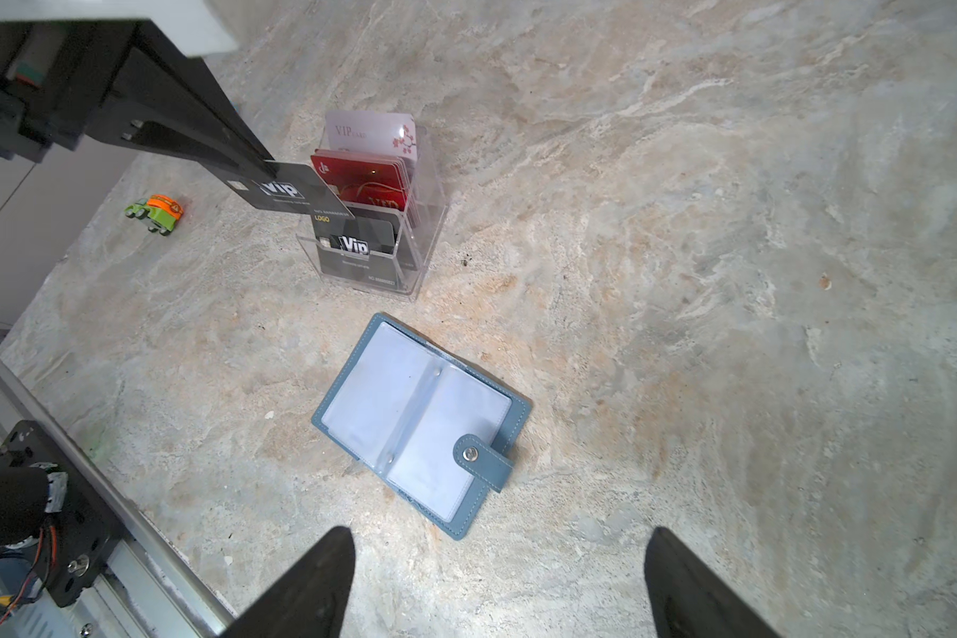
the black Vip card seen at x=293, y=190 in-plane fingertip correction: 12.9 cm left; 6.6 cm up.
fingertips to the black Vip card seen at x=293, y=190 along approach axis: 19.5 cm.
